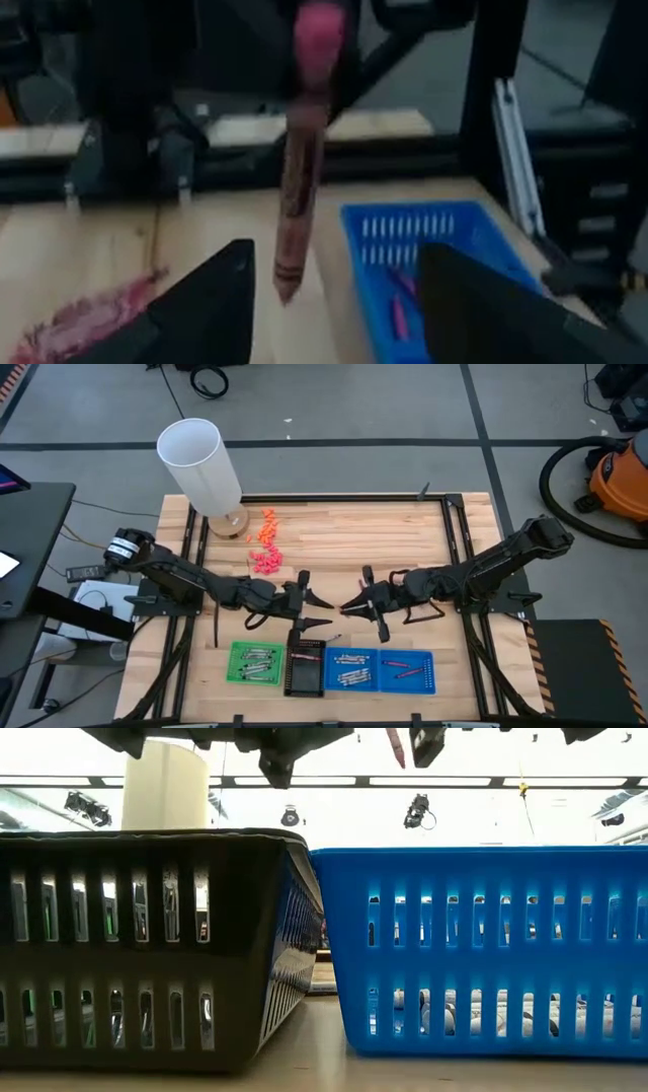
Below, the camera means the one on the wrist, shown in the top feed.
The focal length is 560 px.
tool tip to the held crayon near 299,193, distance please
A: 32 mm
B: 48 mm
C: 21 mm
A
